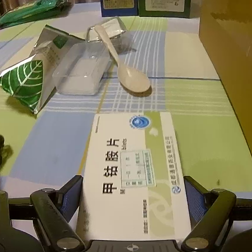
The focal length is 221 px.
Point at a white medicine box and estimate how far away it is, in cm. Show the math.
Pixel: (133, 171)
Edge pixels: (83, 179), (182, 175)
Apparent size = sqrt((182 - 83)^2 + (179 - 175)^2) = 99 px
Physical size: about 6.3 cm
Depth = focal length * physical size / apparent size = 221 * 6.3 / 99 = 14.1 cm
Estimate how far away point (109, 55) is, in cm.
32.7
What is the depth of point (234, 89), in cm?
22.8
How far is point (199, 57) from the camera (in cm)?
33.1
